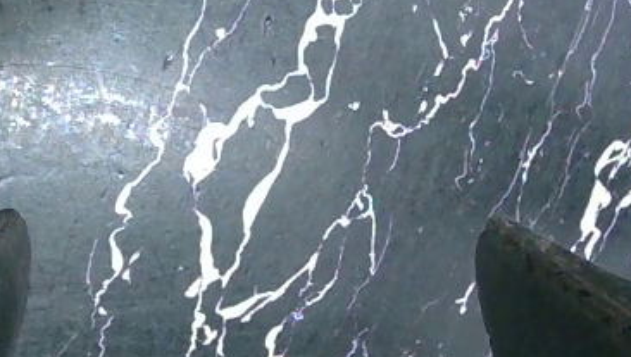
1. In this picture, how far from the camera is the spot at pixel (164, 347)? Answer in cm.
approx. 25.5 cm
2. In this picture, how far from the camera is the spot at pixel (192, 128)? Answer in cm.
approx. 22.7 cm
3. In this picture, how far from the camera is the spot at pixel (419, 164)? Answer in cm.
approx. 29.1 cm
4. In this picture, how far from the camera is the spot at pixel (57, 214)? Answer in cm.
approx. 21.3 cm
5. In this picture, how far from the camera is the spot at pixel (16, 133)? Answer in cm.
approx. 19.6 cm
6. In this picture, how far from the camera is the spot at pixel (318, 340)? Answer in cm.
approx. 29.8 cm
